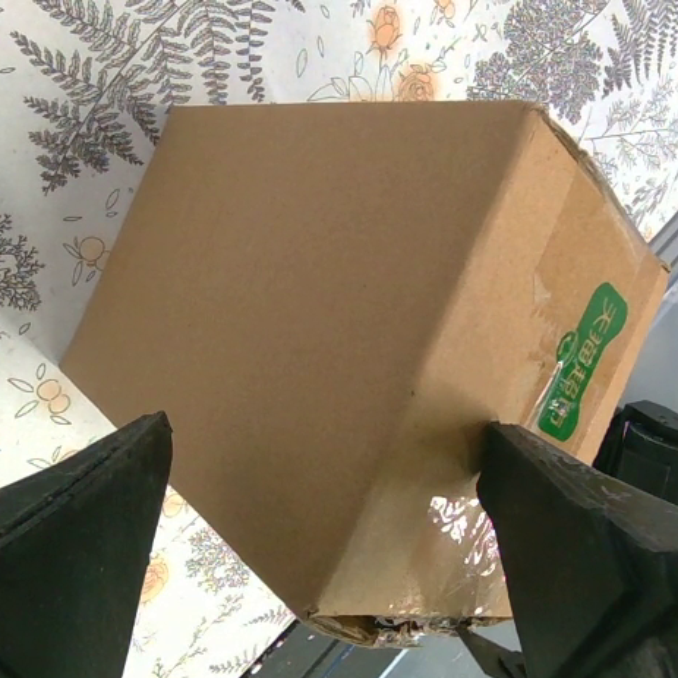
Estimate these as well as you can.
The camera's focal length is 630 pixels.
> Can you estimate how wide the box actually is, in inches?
4.3 inches or so.
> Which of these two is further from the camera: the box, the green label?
the green label
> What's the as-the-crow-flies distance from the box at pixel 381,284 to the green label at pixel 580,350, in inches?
Just about 2.4 inches.
